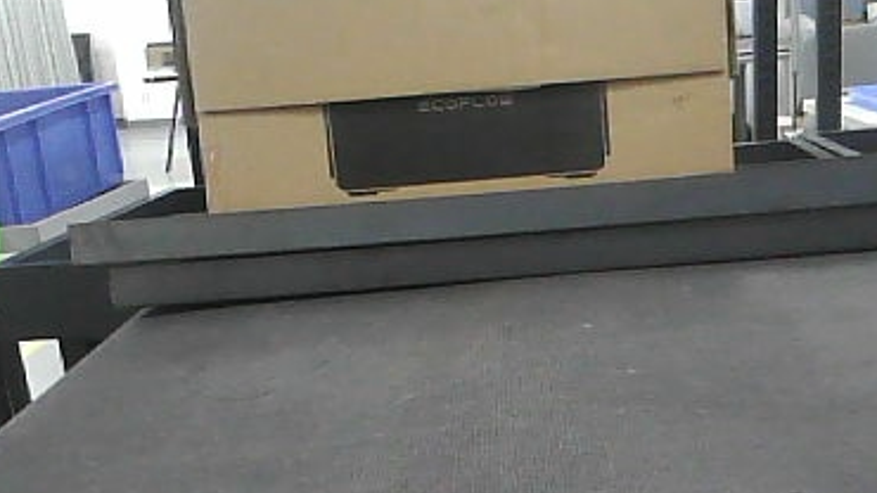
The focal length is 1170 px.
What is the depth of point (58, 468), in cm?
69.9
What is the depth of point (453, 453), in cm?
65.0
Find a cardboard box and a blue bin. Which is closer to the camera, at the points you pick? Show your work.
Cardboard box: at (541, 55), depth ~ 100.5 cm
Blue bin: at (31, 150), depth ~ 167.3 cm
Comparison: 100.5 < 167.3
Closer to the camera: cardboard box
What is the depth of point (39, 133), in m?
1.693
